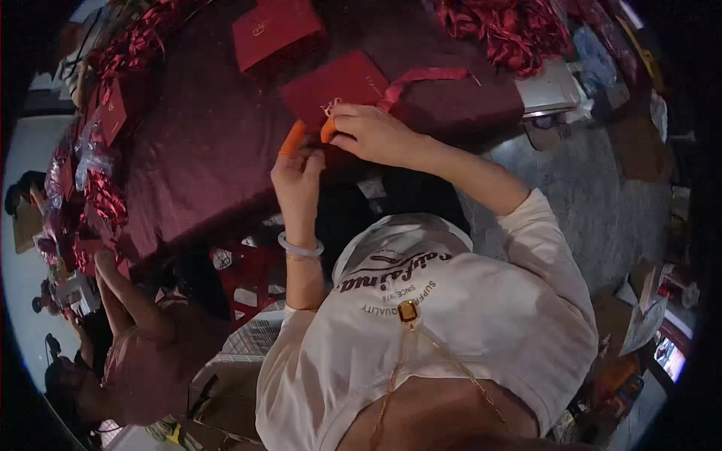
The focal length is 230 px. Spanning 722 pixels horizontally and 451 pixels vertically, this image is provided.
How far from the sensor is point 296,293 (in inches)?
13.41

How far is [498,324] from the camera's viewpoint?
0.17m

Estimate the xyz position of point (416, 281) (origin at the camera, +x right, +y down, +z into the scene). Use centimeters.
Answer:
(6.9, 5.8, 24.5)

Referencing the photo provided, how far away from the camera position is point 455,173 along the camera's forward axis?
0.27 meters

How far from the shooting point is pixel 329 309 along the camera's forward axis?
25.0cm

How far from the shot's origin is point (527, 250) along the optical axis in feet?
0.73

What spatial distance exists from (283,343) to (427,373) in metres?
0.21

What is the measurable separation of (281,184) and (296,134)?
0.245 feet

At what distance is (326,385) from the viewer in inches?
6.97

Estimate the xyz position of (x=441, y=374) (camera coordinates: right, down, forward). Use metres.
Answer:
(0.072, 0.119, 0.152)

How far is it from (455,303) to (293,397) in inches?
7.36

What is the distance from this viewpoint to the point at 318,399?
16.8 centimetres

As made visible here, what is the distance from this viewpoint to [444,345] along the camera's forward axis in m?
0.18

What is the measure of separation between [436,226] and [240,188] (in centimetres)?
37.6

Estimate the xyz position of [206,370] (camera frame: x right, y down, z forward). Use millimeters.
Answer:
(-528, 503, 580)

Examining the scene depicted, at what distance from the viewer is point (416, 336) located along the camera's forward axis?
0.20 metres
